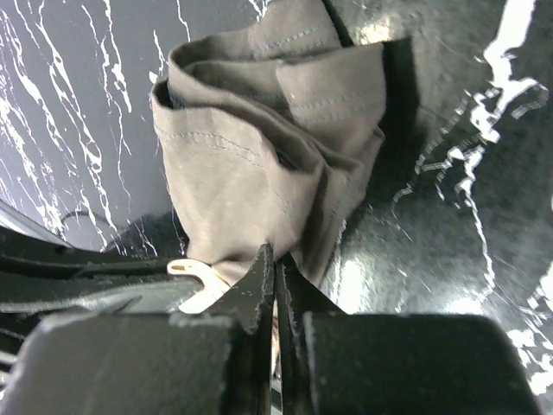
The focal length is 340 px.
Q1. distance from camera to the spot at pixel (502, 258)? Give it in cm. Number only.
A1. 11.6

Q2. how far away is the spot at pixel (63, 173) from the camera in this shot
Give it in cm. Number only.
A2. 30.2

Q3. How far does the camera sit from the spot at pixel (527, 366)? Give it in cm. Number only.
A3. 12.9

Q4. What's nearer the camera in this picture, the spot at pixel (160, 145) or the spot at pixel (386, 310)?
A4. spot at pixel (386, 310)

Q5. Need depth of the spot at pixel (267, 255) from the camera. Give it in cm. Number only.
A5. 13.1

Q6. Depth to the spot at pixel (235, 111), please. Give it in cm. Number only.
A6. 11.6

